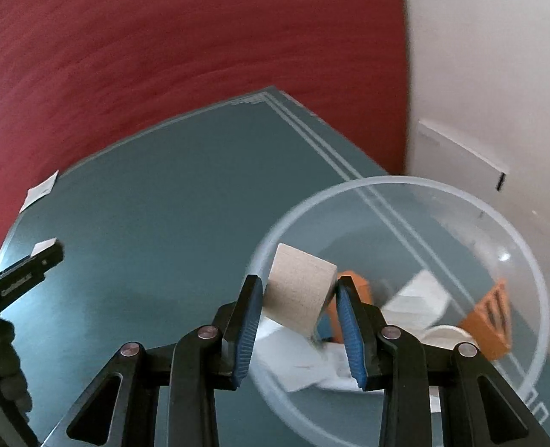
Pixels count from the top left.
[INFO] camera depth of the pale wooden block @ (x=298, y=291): 116 mm
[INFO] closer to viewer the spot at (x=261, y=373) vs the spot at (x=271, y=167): the spot at (x=261, y=373)
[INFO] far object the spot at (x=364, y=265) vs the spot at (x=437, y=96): the spot at (x=437, y=96)
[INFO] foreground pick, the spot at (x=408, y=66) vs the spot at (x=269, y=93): the spot at (x=269, y=93)
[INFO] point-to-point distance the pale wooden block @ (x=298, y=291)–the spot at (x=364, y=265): 116 mm
